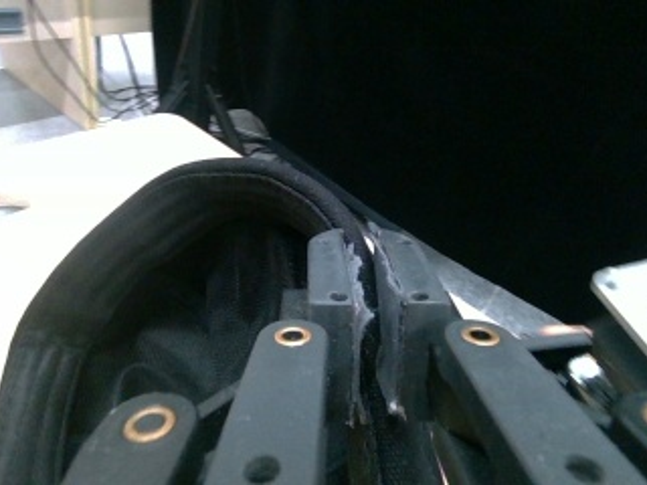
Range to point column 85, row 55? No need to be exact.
The camera is 131 cm from point column 85, row 55.
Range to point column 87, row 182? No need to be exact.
The camera is 43 cm from point column 87, row 182.
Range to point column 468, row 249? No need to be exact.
The camera is 126 cm from point column 468, row 249.
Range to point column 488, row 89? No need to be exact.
The camera is 106 cm from point column 488, row 89.
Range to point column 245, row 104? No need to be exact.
The camera is 161 cm from point column 245, row 104.
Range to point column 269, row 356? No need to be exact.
The camera is 7 cm from point column 269, row 356.
